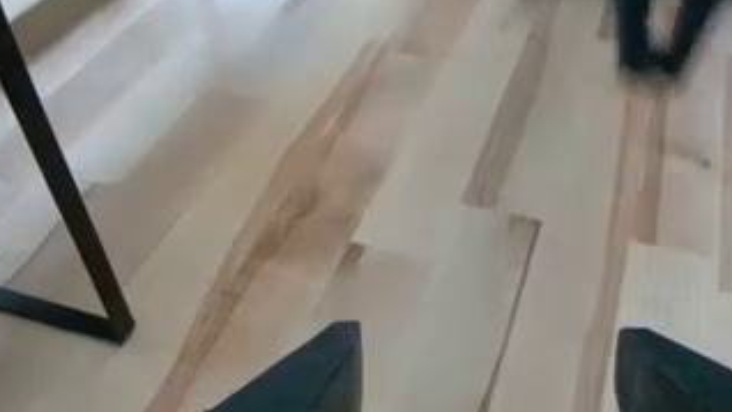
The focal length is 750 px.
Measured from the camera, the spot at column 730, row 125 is 0.42 m away.
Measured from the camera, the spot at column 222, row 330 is 0.33 m away.
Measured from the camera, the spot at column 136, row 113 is 0.45 m away.
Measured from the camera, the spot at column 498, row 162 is 0.41 m away.
